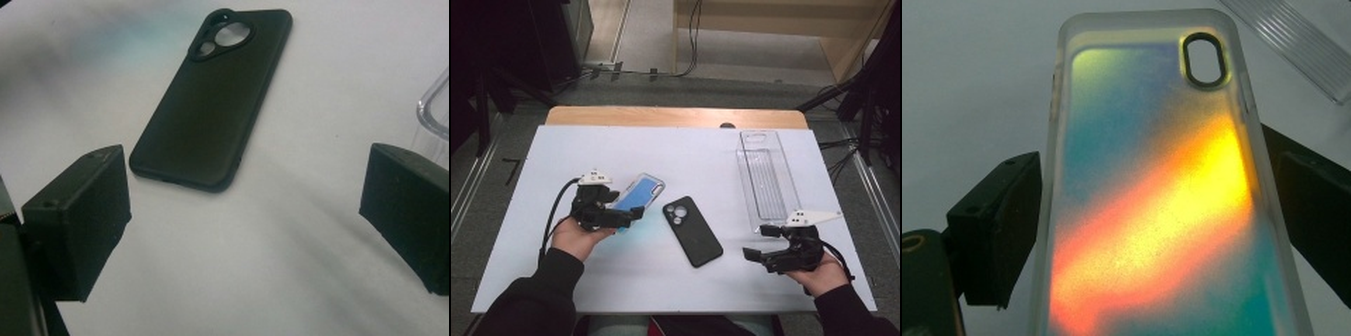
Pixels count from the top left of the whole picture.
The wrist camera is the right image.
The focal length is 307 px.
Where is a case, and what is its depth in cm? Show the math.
Pixel: (1159, 209)
Endpoints: (1045, 172), (1271, 172)
Size in pixels = 1271 - 1045 = 226 px
Actual size ~ 6.4 cm
Depth = focal length * actual size / size in pixels = 307 * 6.4 / 226 = 8.7 cm
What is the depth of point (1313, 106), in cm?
28.4
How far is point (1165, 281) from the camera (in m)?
0.072
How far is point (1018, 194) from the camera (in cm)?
7.6
